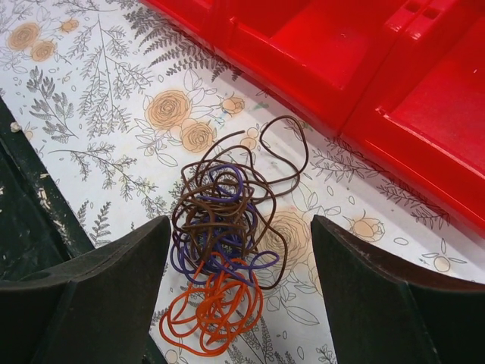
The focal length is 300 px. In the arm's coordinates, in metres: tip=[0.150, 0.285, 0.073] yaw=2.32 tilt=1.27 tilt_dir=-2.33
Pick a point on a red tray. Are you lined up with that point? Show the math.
Red tray: at (374, 71)
Where the gripper would land if it went straight down: (254, 242)
Gap right in the image ~ 0.076 m
Gap up in the image ~ 0.082 m
Image right, in the arm's axes = (cos(yaw), sin(yaw)) = (cos(2.32), sin(2.32)) = (-0.681, 0.732)
Image up, in the arm's axes = (-sin(yaw), cos(yaw)) = (-0.732, -0.681)
Move = gap right * image right + gap up * image up = 0.076 * (-0.681, 0.732) + 0.082 * (-0.732, -0.681) = (-0.112, 0.000) m
Target = tip + move = (0.150, 0.285) + (-0.112, 0.000) = (0.038, 0.285) m
Distance to move = sqrt((-0.112)**2 + 0.000**2) = 0.112 m
Lined up (within 0.02 m)? 0.112 >= 0.02, so no
